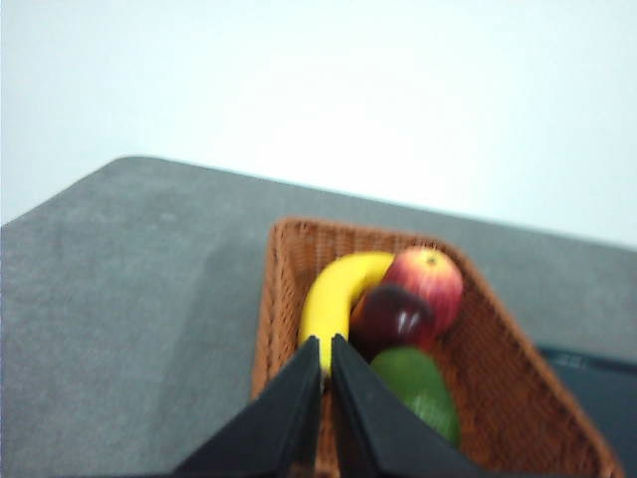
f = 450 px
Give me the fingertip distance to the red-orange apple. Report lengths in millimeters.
253
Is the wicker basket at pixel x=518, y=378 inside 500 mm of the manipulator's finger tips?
yes
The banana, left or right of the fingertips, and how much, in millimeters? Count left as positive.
-5
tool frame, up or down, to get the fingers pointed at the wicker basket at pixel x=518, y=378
down
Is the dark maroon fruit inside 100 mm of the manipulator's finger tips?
no
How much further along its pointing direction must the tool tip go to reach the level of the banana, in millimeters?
214
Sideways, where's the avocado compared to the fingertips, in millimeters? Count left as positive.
-52
